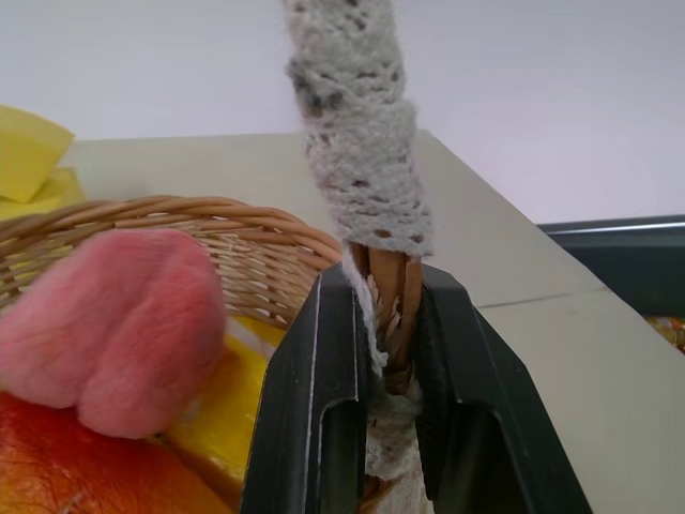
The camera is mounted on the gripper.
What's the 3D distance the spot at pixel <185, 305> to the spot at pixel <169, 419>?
The actual distance between the spot at pixel <185, 305> and the spot at pixel <169, 419> is close to 3.9 centimetres.
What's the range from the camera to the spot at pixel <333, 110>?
Looking through the camera, the spot at pixel <333, 110> is about 6.0 centimetres away.
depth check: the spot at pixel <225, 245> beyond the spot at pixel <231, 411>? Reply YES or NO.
YES
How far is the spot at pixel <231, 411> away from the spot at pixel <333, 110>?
The vector from the spot at pixel <231, 411> to the spot at pixel <333, 110> has a length of 13.5 centimetres.
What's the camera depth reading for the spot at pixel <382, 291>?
Looking through the camera, the spot at pixel <382, 291> is about 6.7 centimetres away.
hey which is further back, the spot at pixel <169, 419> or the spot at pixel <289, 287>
Of the two, the spot at pixel <169, 419> and the spot at pixel <289, 287>, the farther is the spot at pixel <289, 287>.
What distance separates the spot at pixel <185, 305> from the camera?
The camera sees the spot at pixel <185, 305> at a depth of 14.1 centimetres.
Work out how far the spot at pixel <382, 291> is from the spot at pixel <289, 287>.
The segment joining the spot at pixel <382, 291> and the spot at pixel <289, 287> has a length of 14.9 centimetres.
